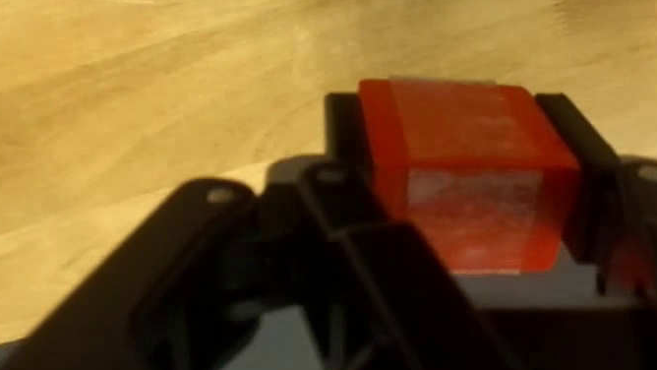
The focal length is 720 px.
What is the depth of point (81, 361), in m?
0.083
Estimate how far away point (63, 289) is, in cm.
40.8
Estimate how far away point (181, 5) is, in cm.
33.4
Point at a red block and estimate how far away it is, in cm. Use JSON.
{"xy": [472, 165], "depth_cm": 13.4}
